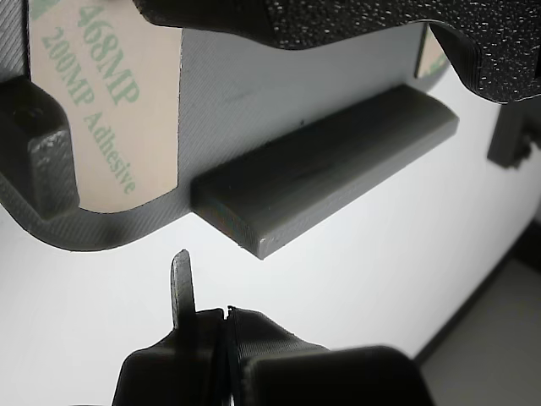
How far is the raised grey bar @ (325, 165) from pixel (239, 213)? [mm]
Around 28 millimetres.

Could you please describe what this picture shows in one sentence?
A close-up from a gripper-mounted camera shows a grey plastic part with a raised bar and adhesive patches against a white surface, with dark gripper parts at the edges of the view.

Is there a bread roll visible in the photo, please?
No, there isn't one.

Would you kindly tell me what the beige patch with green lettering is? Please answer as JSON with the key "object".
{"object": "adhesive patch"}

